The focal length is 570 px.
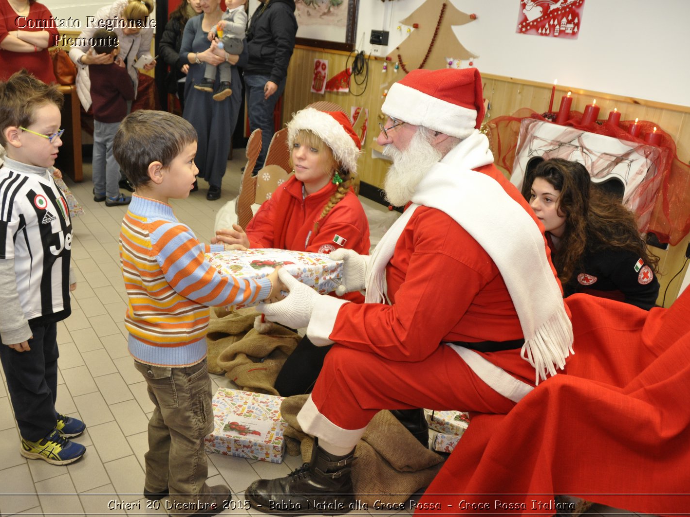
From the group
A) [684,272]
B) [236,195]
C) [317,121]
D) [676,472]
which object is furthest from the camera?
[236,195]

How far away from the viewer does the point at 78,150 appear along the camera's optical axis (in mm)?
5193

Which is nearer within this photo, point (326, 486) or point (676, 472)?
point (676, 472)

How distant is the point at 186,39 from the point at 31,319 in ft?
13.2

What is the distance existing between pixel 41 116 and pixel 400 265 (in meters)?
1.26

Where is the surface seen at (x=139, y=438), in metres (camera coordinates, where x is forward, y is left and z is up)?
(2.19, 0.79, -0.70)

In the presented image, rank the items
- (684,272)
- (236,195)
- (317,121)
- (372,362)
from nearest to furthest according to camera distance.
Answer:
(372,362), (317,121), (684,272), (236,195)

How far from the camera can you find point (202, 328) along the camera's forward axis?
1.69m

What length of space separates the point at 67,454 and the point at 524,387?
1.59 m

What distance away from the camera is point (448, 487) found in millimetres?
1695

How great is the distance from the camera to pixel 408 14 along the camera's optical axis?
16.3 ft

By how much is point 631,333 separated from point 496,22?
10.1 ft

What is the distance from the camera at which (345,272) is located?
2174 mm

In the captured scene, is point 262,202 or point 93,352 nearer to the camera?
point 93,352

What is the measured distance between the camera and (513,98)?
13.7 feet

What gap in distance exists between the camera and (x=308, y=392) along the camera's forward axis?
245cm

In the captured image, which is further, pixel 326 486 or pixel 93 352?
pixel 93 352

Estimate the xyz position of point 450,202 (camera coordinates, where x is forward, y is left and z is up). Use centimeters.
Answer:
(167, -31, 17)

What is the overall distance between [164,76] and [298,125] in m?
4.29

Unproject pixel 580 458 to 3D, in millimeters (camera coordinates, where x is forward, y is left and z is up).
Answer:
(1551, -640, -545)

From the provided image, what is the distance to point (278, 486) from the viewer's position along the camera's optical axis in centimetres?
196

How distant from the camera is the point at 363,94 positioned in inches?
220

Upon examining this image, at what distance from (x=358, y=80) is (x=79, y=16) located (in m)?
2.76
